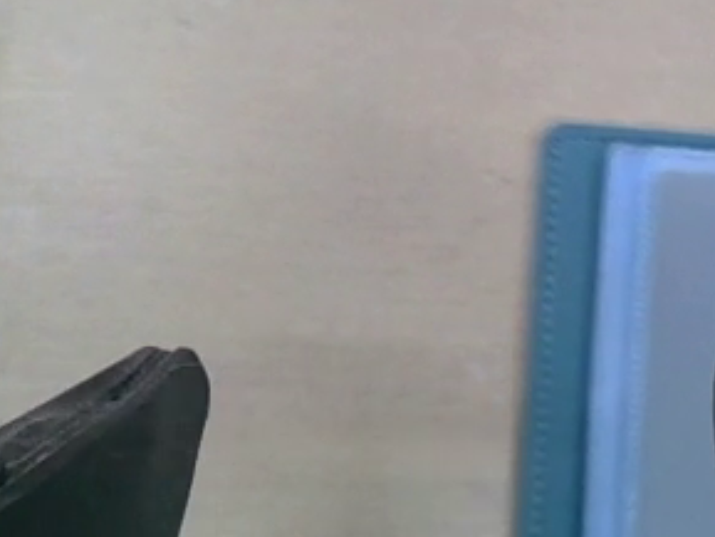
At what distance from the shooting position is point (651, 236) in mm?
215

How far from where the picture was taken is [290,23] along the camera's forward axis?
214mm

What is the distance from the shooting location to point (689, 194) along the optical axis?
21.6 centimetres

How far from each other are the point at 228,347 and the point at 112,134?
47mm

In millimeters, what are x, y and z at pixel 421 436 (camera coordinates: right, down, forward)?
(14, 33, 217)

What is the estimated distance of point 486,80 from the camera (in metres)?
0.22

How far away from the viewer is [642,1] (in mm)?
217

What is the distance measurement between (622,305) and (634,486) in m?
0.04

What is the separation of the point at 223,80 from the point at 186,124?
0.01 metres

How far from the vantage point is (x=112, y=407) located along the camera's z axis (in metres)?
0.12

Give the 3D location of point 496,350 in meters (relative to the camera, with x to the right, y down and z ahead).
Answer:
(0.029, 0.016, 0.217)

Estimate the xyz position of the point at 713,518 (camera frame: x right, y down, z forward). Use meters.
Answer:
(0.073, 0.051, 0.212)

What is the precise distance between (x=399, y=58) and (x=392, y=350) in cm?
5.9

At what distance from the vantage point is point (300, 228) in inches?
8.46

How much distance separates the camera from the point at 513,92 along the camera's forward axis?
21.6 centimetres

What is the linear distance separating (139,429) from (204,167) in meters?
0.09

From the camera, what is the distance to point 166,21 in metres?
0.21
